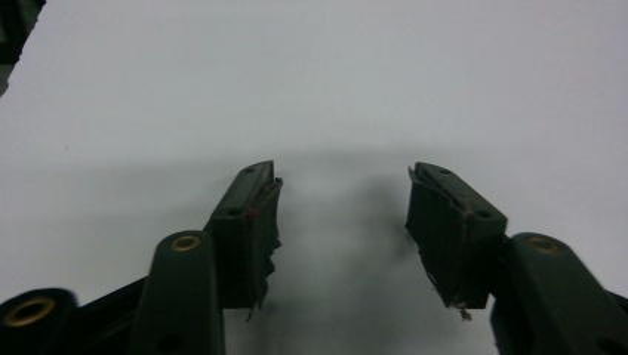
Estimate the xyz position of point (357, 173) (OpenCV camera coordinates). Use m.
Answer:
(0.017, -0.002, 0.126)

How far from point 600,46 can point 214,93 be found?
198 mm

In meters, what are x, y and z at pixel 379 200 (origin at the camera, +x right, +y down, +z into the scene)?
(0.025, 0.008, 0.121)

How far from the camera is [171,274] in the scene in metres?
0.06

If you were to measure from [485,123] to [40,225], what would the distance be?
0.18 meters

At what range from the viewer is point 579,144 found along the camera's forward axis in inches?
5.40

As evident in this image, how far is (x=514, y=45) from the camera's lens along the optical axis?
16.5cm

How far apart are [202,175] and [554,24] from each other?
19.8 centimetres

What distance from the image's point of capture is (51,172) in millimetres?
120

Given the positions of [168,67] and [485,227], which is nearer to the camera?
[485,227]

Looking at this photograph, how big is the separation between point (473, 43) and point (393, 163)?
0.09 meters

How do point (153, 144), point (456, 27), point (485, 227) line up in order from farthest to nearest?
point (456, 27)
point (153, 144)
point (485, 227)

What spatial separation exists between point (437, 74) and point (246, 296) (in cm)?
13.2

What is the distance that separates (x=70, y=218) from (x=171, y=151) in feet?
0.14

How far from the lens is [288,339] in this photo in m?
0.10

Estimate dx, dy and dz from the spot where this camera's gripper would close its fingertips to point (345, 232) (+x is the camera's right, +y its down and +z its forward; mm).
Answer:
(2, 12, 1)

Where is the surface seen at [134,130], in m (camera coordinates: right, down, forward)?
(-0.073, -0.019, 0.130)

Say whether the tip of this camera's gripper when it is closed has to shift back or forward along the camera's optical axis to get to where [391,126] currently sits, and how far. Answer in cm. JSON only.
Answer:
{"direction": "forward", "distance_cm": 2.3}

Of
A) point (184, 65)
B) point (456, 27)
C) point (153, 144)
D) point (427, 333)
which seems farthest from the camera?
point (456, 27)

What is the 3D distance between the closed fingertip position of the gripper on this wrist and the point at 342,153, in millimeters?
24

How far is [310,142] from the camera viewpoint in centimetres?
13.1

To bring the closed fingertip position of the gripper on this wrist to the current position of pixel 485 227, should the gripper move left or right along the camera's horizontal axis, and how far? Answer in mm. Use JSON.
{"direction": "right", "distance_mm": 27}

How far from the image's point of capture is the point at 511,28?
0.17 metres

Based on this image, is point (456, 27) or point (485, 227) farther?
point (456, 27)

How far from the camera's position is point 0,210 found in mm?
113

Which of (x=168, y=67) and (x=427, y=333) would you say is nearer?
(x=427, y=333)

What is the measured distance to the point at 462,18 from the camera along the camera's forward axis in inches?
6.80
